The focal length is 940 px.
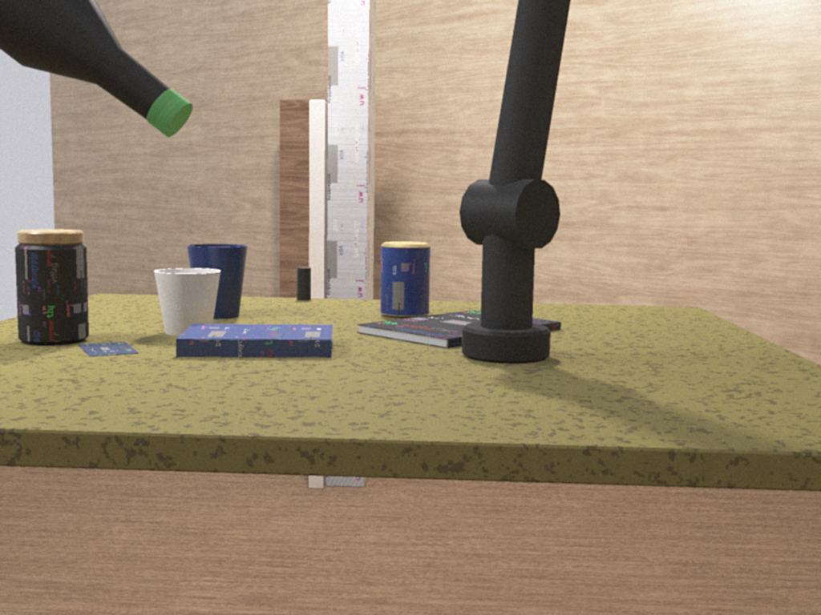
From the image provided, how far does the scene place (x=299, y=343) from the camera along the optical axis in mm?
1050

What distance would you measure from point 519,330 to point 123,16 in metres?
4.877

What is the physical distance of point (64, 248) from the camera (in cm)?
109.2

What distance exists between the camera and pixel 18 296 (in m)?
1.101

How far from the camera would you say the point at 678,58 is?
337.4 centimetres

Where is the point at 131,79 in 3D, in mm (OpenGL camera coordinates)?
(-197, 161, -661)

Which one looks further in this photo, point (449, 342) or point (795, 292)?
point (795, 292)

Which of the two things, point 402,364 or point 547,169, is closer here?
point 402,364

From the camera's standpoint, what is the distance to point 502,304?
1.046 metres

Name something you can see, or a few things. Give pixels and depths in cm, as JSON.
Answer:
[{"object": "cup", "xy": [228, 275], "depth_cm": 133.7}, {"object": "cylinder", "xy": [303, 283], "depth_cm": 158.4}]

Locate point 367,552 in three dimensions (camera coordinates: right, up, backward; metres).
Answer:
(-0.114, -0.654, -2.493)

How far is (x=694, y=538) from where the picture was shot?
103.80 inches

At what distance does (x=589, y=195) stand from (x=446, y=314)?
241.1cm

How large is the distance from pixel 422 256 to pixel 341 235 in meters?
1.583

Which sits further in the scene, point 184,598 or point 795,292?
point 795,292

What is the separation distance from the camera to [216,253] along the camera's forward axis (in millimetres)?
1323

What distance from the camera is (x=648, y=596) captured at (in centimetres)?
224.9

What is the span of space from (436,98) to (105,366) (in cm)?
322.6
